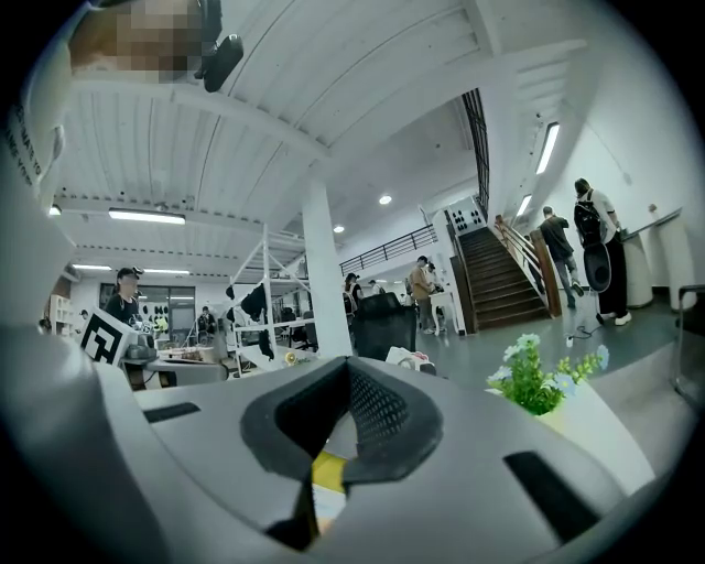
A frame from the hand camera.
1. what is distance of the spot at 311,283 to the camera
In feet, please. Reply in plain English.
6 feet, roughly.
2. what is distance of the spot at 252,133 to the camera
In feet, please. Reply in plain English.
4 feet, roughly.
3. what is distance of the spot at 216,353 to the camera
In feet, please. Reply in plain English.
13 feet, roughly.
